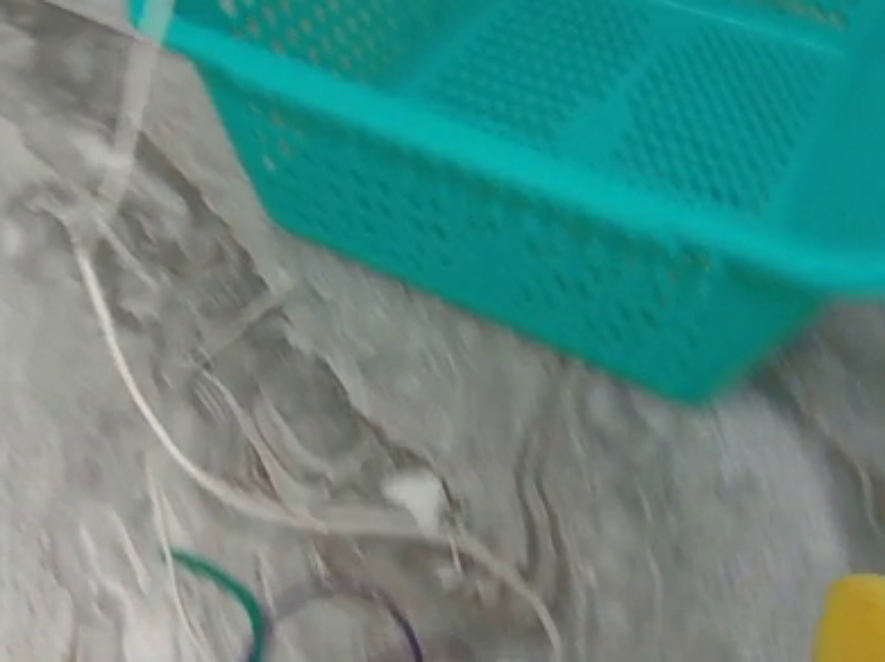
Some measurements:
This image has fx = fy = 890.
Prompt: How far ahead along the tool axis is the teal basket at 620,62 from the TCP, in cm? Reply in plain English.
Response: Counting only the direction the gripper points, the teal basket at 620,62 is ahead of the jaw tips by 40.3cm.

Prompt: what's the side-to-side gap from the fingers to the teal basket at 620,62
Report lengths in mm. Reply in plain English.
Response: The arm's lateral step to align the jaws with the teal basket at 620,62 is 131mm right.

